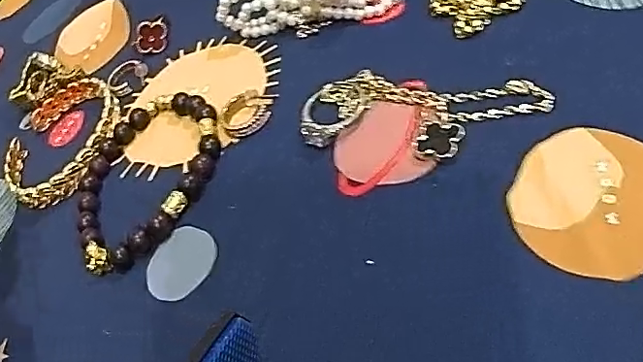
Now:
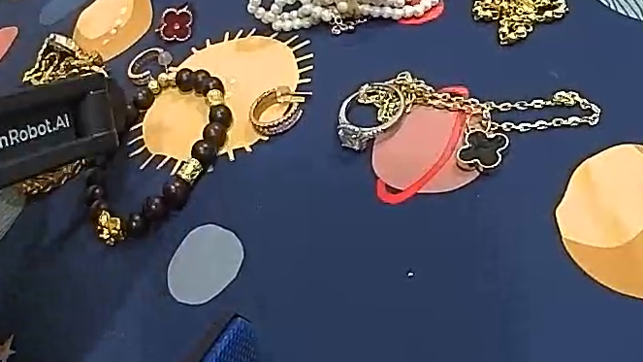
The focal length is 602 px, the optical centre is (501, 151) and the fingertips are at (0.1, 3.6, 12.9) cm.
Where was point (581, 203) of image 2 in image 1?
[532, 187]
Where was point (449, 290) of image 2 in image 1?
[407, 277]
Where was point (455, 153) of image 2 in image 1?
[412, 145]
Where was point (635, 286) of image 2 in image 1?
[585, 266]
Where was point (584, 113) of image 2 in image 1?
[536, 100]
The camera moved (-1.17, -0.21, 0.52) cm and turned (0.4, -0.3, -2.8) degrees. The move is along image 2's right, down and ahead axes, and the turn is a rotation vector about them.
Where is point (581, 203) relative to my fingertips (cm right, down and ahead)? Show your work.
In image 1: (532, 187)
Lens distortion: small
With the camera's turn undone = (532, 187) rotated by (-0.4, 0.3, 2.8) degrees = (533, 193)
Disparity in x = 533 - 581 = -48 px
Pixels from centre = 533 - 501 = 32 px
Depth = (focal length * move right - pixels from centre * move ahead) / disparity = (602 * (-1.17) - 32 * 0.52) / (-48) = (-704.34 - 16.64) / (-48) = -720.98 / (-48) = 15.0 cm
Right of the camera = (x - centre x) * depth / focal length = (581 - 501) * 15.0 / 602 = 2.0 cm
Down from the camera = (y - centre y) * depth / focal length = (203 - 151) * 15.0 / 602 = 1.3 cm
Offset = (right, down, depth) - fingertips = (2.0, 1.3, 15.0) - (0.1, 3.6, 12.9) = (1.9, -2.3, 2.1) cm
Would closing now pinch that exact spot? no
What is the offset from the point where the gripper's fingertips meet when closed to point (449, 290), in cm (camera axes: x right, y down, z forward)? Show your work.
In image 1: (407, 277)
Lens distortion: small
With the camera's turn undone = (407, 277) rotated by (-0.4, 0.3, 2.8) degrees = (404, 277)
Disparity in x = 404 - 449 = -45 px
Pixels from centre = 404 - 501 = -97 px
Depth = (focal length * move right - pixels from centre * move ahead) / disparity = (602 * (-1.17) - (-97) * 0.52) / (-45) = (-704.34 - (-50.44)) / (-45) = -653.9 / (-45) = 14.5 cm
Right of the camera = (x - centre x) * depth / focal length = (449 - 501) * 14.5 / 602 = -1.3 cm
Down from the camera = (y - centre y) * depth / focal length = (290 - 151) * 14.5 / 602 = 3.3 cm
Offset = (right, down, depth) - fingertips = (-1.3, 3.3, 14.5) - (0.1, 3.6, 12.9) = (-1.4, -0.3, 1.6) cm
Would closing now pinch that exact spot? no
